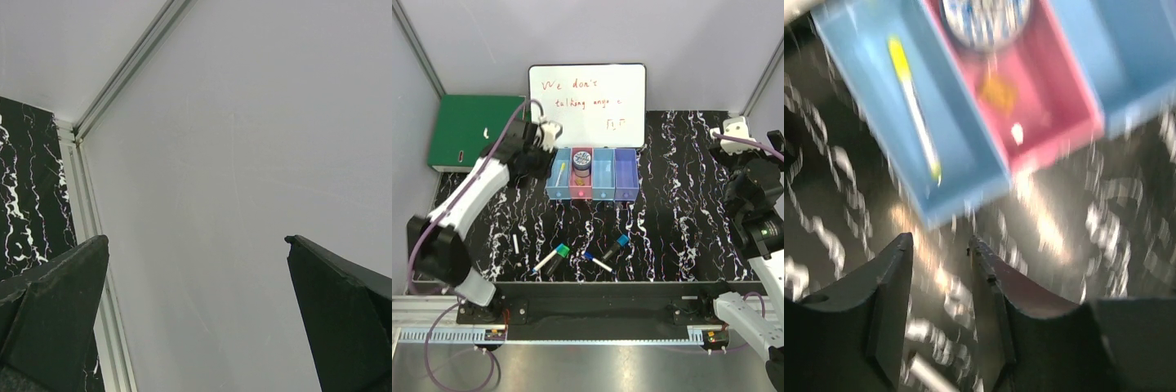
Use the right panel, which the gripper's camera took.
Forward distance along the tool axis, fingertips to the yellow-and-white pen @ [914, 106] in cm? Just the number. 17.1
How far is the pink bin @ [1050, 106] beyond where the jaws currently end, along the gripper axis in cm? Just the number. 17.1
Whether the yellow-and-white pen @ [914, 106] is to the gripper's right. no
In which direction and by how much should the end effector translate sideways to align with the pink bin @ [1050, 106] in cm? 9.7 to the right
